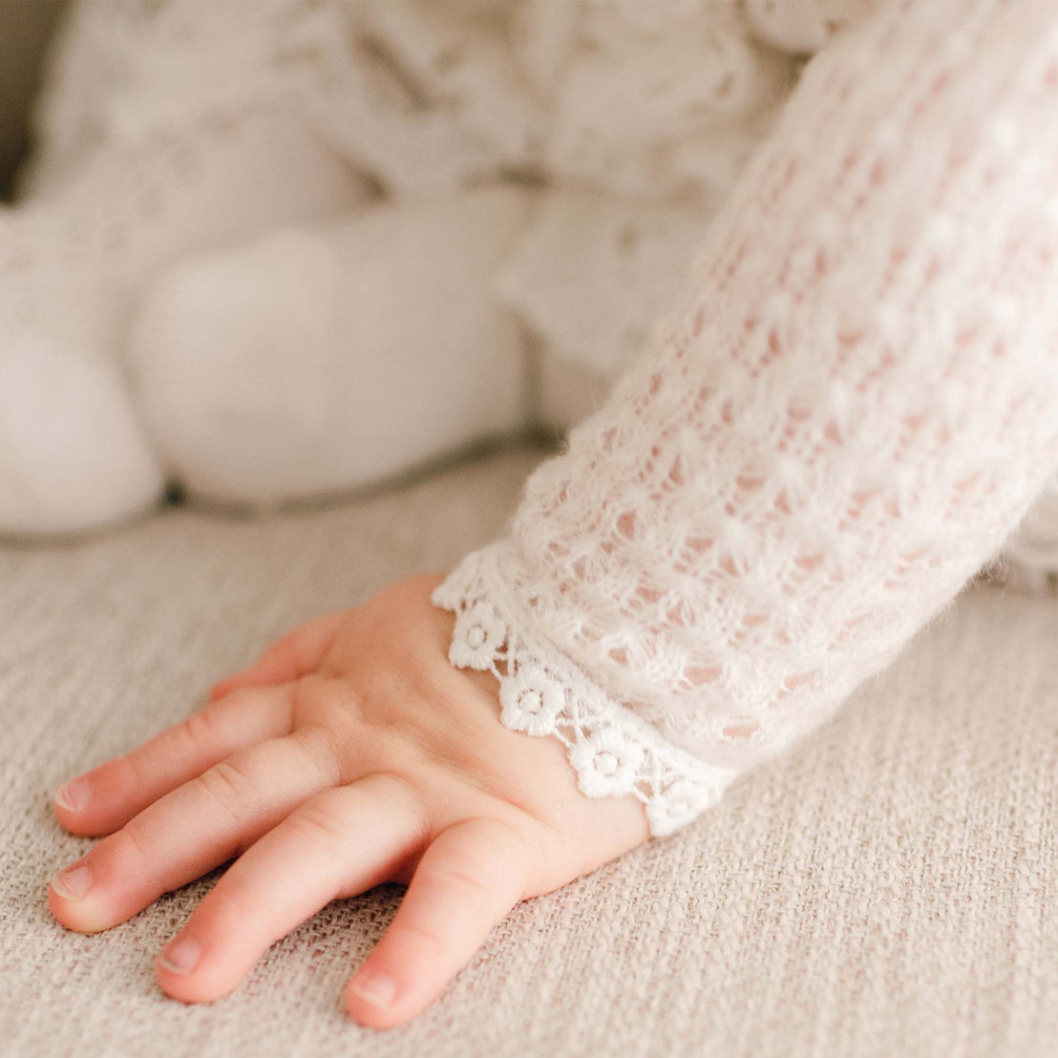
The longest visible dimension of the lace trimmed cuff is 50 mm.
